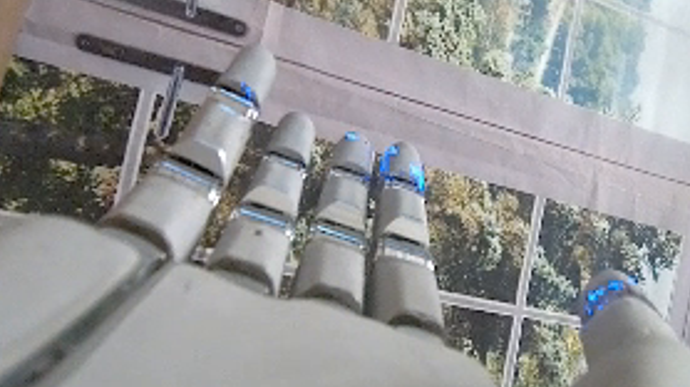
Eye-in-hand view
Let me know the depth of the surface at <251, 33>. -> approx. 0.506 meters
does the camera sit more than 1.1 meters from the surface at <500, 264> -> no
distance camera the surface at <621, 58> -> approx. 0.596 meters
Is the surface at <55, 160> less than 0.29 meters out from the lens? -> no
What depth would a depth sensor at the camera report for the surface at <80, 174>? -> approx. 0.482 meters
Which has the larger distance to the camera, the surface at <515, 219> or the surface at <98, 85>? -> the surface at <515, 219>
